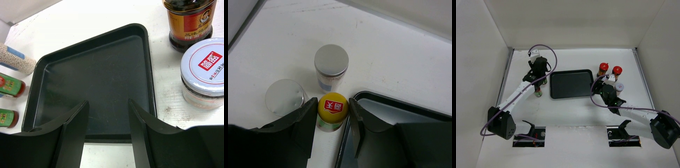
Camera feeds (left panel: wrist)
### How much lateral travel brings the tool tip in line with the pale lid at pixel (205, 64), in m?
right 0.100 m

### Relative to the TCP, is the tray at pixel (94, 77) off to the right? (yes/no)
no

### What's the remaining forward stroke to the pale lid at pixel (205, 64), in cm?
about 2.3 cm

